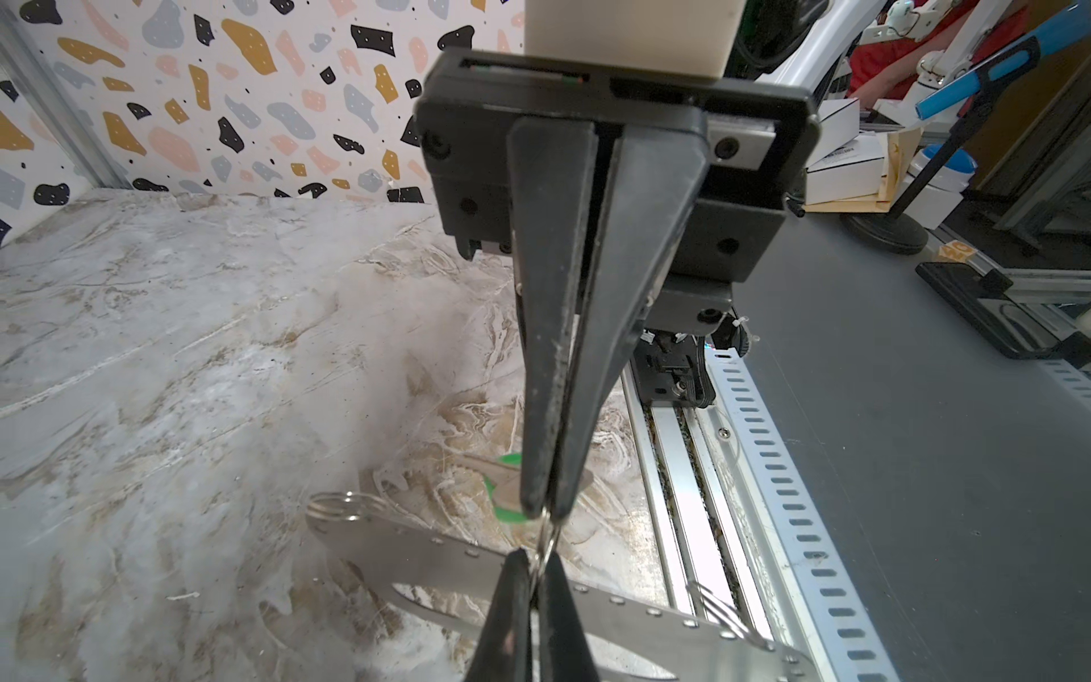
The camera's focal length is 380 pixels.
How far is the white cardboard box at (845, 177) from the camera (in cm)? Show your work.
True span ≈ 7.4 cm
Opposite edges: (841, 147), (849, 197)
Span in pixels = √((849 − 841)² + (197 − 147)²) = 51 px
Depth = focal length × true span ÷ span in pixels = 380 × 7.4 ÷ 51 = 55.1 cm
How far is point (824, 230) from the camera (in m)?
0.618
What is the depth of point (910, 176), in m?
0.574
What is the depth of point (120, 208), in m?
0.509
